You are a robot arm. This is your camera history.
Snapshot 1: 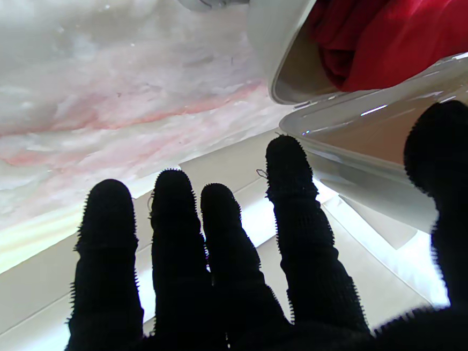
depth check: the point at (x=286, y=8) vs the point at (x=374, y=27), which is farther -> The point at (x=374, y=27).
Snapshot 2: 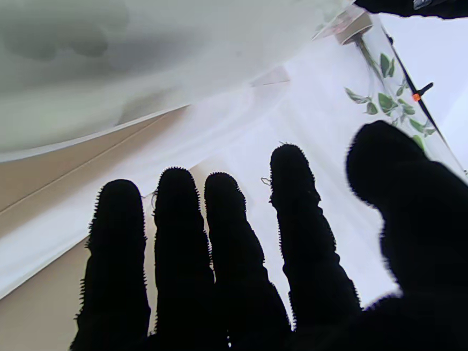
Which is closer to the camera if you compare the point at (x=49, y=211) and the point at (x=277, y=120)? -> The point at (x=49, y=211).
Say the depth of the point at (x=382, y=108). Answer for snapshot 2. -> 95.3cm.
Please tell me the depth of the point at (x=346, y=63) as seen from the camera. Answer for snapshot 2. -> 90.2cm.
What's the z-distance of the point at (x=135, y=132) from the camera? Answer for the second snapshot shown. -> 48.5cm.
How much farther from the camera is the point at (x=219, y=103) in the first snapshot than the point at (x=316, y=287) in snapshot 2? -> 21.2cm.
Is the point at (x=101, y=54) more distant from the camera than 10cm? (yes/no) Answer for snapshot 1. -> Yes.
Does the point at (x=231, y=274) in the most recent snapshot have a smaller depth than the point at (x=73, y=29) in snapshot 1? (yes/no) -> Yes.
